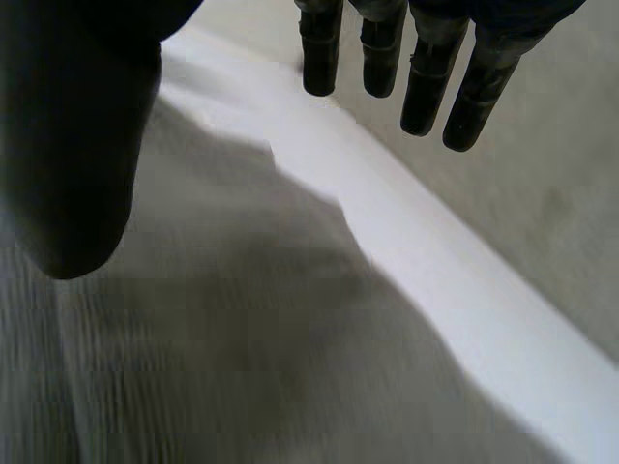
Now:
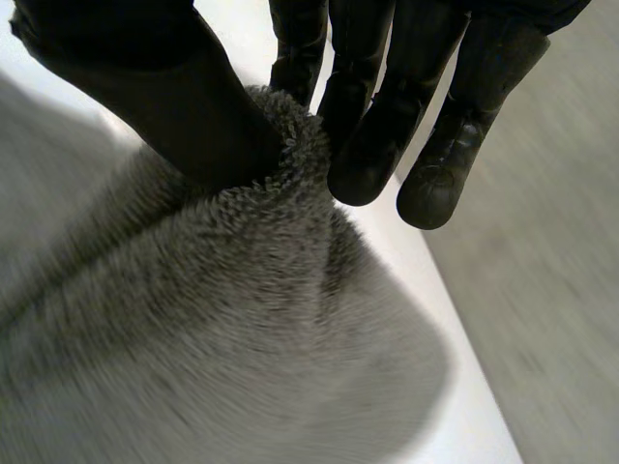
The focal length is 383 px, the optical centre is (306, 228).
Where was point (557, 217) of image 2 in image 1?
[606, 150]
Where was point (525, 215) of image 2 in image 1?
[567, 161]
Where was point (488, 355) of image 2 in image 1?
[591, 329]
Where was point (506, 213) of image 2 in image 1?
[544, 167]
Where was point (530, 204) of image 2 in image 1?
[568, 148]
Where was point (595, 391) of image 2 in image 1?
out of view
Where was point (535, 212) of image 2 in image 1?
[577, 154]
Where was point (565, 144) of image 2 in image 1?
[581, 73]
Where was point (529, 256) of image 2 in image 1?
[592, 204]
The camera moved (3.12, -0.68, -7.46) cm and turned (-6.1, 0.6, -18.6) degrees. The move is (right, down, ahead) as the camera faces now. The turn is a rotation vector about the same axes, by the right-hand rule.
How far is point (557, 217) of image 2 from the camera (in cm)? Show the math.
Match in image 1: (606, 150)
Lens distortion: small
Corrected for the turn = (606, 150) rotated by (6.1, -0.6, 18.6) degrees = (619, 209)
Disparity in x = 619 - 557 = 62 px
Pixels from centre = 619 - 306 = 313 px
Depth = (focal length * move right - pixels from centre * move ahead) / disparity = (383 * 3.12 - 313 * (-7.46)) / 62 = (1194.96 - (-2334.98)) / 62 = 3529.94 / 62 = 56.9 cm
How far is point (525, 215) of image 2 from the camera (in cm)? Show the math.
Match in image 1: (567, 161)
Lens distortion: small
Corrected for the turn = (567, 161) rotated by (6.1, -0.6, 18.6) degrees = (579, 207)
Disparity in x = 579 - 525 = 54 px
Pixels from centre = 579 - 306 = 273 px
Depth = (focal length * move right - pixels from centre * move ahead) / disparity = (383 * 3.12 - 273 * (-7.46)) / 54 = (1194.96 - (-2036.58)) / 54 = 3231.54 / 54 = 59.8 cm
